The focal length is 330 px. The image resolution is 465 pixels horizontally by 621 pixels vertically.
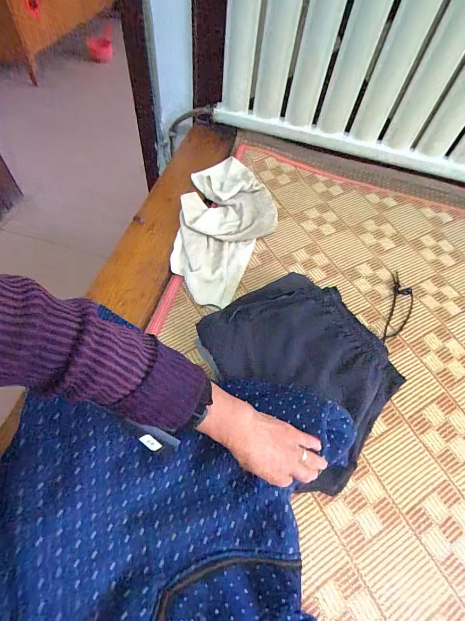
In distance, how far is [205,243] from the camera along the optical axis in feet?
2.346

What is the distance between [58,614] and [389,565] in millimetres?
429

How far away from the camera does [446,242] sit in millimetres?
811

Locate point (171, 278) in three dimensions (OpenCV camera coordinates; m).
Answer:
(-0.125, -0.065, 0.683)

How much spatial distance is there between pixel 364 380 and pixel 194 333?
0.308 meters

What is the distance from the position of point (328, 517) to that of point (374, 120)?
2.724 ft

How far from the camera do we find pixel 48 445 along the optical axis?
45.0cm

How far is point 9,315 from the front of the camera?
0.251m

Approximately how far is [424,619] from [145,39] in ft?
4.928

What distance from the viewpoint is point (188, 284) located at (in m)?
0.667

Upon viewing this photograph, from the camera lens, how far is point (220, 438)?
1.201 ft

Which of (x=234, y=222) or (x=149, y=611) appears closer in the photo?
(x=149, y=611)

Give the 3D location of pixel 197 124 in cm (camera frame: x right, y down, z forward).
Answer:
(-9.3, -49.7, 89.5)

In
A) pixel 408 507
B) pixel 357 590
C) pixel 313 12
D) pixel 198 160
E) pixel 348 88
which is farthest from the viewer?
pixel 198 160

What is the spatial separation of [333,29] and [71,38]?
1.454m

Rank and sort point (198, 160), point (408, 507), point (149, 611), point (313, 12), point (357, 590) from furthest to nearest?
point (198, 160) > point (313, 12) > point (408, 507) > point (357, 590) > point (149, 611)

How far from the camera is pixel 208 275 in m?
0.672

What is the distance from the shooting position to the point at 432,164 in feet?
2.720

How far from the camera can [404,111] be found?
76.7 cm

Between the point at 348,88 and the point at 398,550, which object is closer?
the point at 398,550

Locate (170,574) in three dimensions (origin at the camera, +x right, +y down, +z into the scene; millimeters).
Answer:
(-80, 340, 431)

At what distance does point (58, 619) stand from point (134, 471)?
6.54 inches

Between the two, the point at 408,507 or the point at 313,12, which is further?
the point at 313,12
